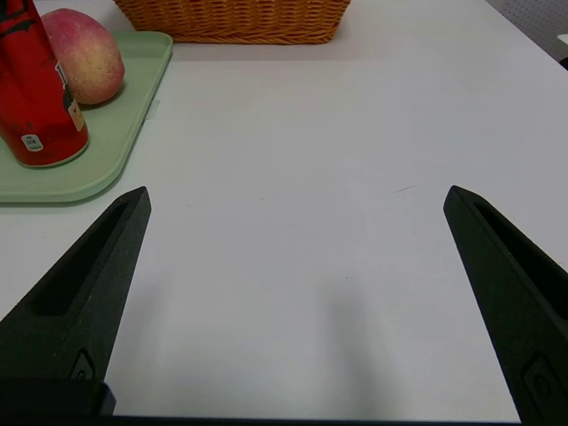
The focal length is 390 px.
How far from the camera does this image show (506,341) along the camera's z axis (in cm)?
9.3

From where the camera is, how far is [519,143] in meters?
0.306

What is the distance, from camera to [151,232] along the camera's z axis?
22.8 cm

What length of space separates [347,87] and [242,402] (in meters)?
0.296

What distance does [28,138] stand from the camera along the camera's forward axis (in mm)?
246

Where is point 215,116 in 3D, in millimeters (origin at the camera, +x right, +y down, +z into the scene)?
(-59, -82, 326)

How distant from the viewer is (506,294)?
94mm

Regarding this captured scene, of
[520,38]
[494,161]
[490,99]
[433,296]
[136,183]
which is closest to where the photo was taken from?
[433,296]

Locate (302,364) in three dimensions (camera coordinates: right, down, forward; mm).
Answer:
(8, 68, 174)

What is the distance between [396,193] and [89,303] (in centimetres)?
21.7

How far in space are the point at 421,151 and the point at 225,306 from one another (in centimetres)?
19.2

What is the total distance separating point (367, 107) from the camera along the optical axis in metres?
0.340

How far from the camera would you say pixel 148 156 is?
0.283 meters

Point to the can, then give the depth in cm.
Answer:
(10, 77), 21.9 cm

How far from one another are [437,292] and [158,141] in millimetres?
223

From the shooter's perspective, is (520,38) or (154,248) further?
(520,38)

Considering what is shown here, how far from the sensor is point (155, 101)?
0.344 m

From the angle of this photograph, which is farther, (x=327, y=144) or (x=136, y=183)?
(x=327, y=144)
